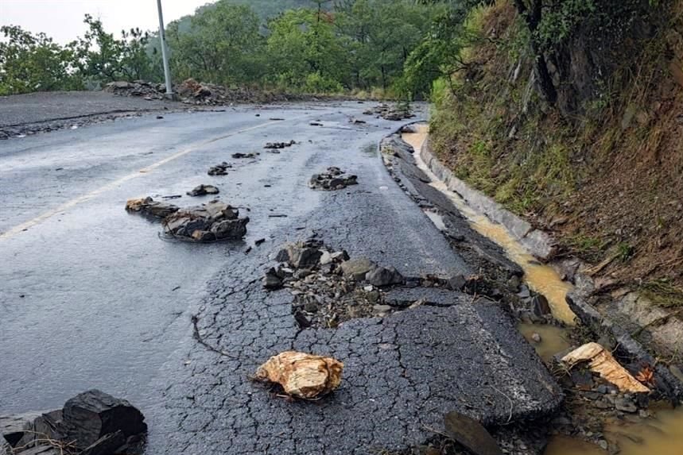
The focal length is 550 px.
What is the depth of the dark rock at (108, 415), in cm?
255.5
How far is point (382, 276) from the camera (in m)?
4.43
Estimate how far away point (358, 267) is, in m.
4.59
